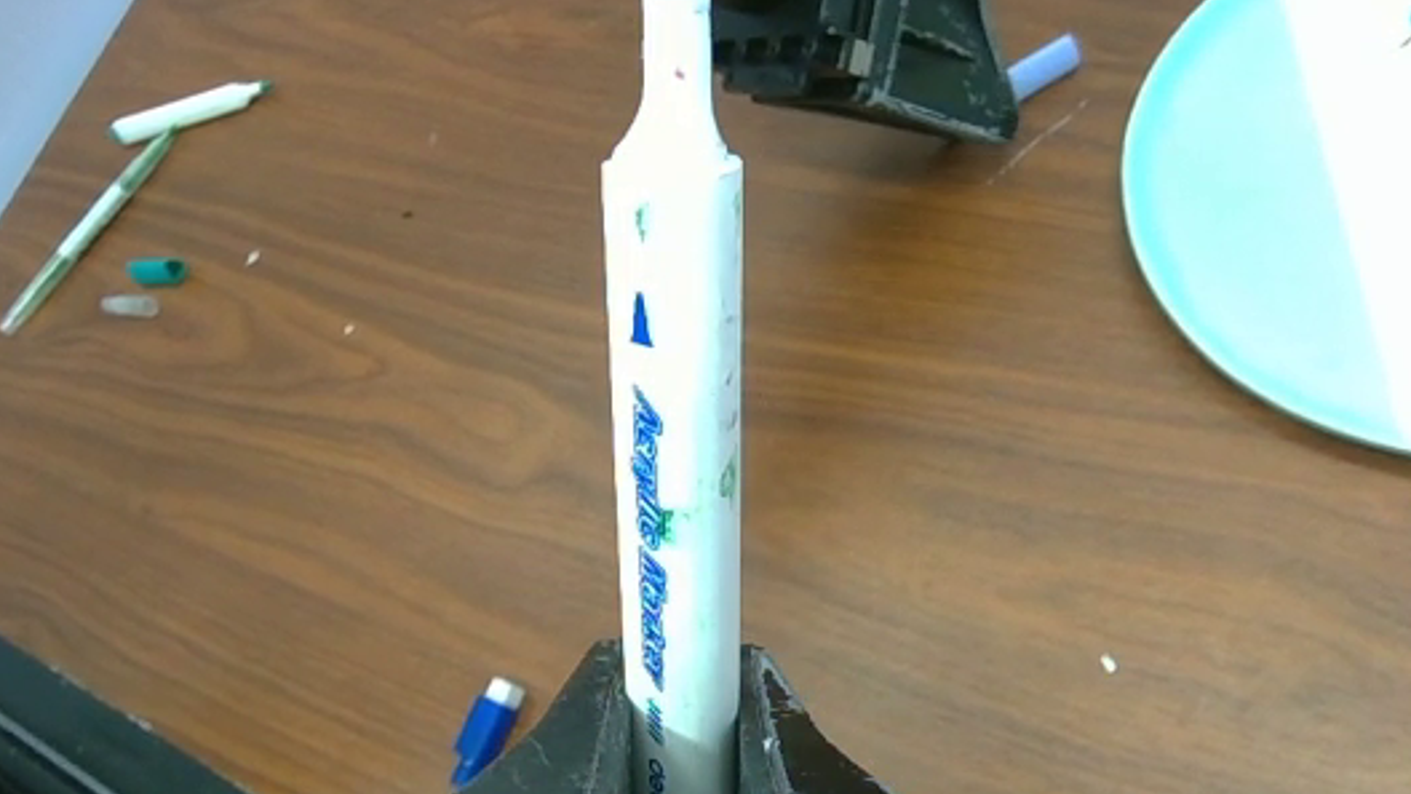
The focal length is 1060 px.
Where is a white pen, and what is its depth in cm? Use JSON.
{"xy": [672, 175], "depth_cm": 8.7}
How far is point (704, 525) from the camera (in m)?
0.102
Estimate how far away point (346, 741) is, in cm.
40.4
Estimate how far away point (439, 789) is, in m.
0.381
